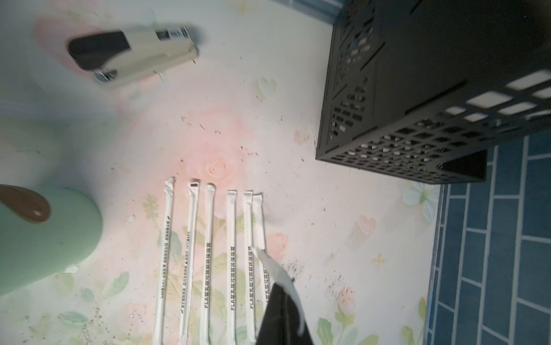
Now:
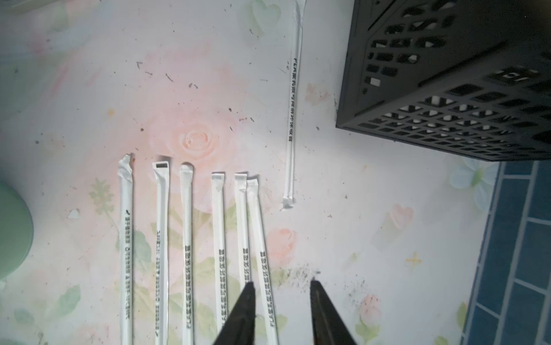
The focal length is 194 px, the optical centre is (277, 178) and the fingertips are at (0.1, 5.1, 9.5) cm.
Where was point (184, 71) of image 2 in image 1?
[212, 122]
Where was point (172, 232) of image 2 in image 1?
[197, 233]
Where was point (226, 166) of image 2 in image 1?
[238, 186]
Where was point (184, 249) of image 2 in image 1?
[205, 246]
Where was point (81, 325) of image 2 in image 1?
[127, 302]
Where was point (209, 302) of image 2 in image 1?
[222, 289]
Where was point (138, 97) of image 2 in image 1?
[181, 139]
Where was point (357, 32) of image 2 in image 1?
[329, 96]
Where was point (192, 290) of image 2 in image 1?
[210, 278]
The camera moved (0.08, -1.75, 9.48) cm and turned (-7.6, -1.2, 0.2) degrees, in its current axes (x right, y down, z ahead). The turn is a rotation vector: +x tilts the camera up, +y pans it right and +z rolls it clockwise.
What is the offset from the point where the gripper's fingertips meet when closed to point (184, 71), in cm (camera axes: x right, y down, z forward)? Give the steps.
Same point in image 1: (212, 122)
Lens distortion: small
With the camera's turn undone = (212, 122) rotated by (7.6, 1.2, -0.2) degrees = (213, 94)
Shift in x = 213 − 184 = 29 px
Pixels from centre = 213 − 277 = -64 px
Depth = (focal length × move right − pixels from centre × move ahead) / shift = (194 × 0.08 − (-64) × 9.48) / 29 = (15.52 − (-606.72)) / 29 = 622.24 / 29 = 21.5 cm
Right of the camera ≈ -10.4 cm
Down from the camera ≈ -11.2 cm
Offset = (right, down, depth) − fingertips = (-10.4, -11.2, 21.5) − (0.1, 5.1, 9.5) = (-10.5, -16.3, 12.0) cm
Between the fingers? no
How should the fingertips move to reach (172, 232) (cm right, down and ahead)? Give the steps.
Same point in image 1: (197, 233)
Lens distortion: small
With the camera's turn undone = (197, 233) rotated by (7.6, 1.2, -0.2) degrees = (204, 206)
Shift in x = 204 − 172 = 32 px
Pixels from centre = 204 − 277 = -73 px
Depth = (focal length × move right − pixels from centre × move ahead) / shift = (194 × 0.08 − (-73) × 9.48) / 32 = (15.52 − (-692.04)) / 32 = 707.56 / 32 = 22.1 cm
Right of the camera ≈ -12.1 cm
Down from the camera ≈ 5.7 cm
Offset = (right, down, depth) − fingertips = (-12.1, 5.7, 22.1) − (0.1, 5.1, 9.5) = (-12.2, 0.6, 12.6) cm
Between the fingers? no
